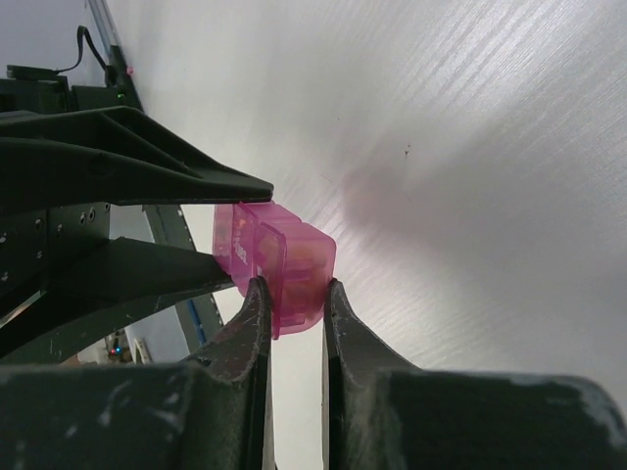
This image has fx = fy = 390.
Operator: How much extra depth does the spot at pixel x=281, y=437 have over the spot at pixel x=4, y=225?
Robot: Around 7.0 inches
Operator: Depth reading at the spot at pixel x=109, y=288?
Robot: Around 6.4 inches
Operator: From this vantage point, how far off is the spot at pixel x=555, y=246?
Robot: Around 4.7 inches
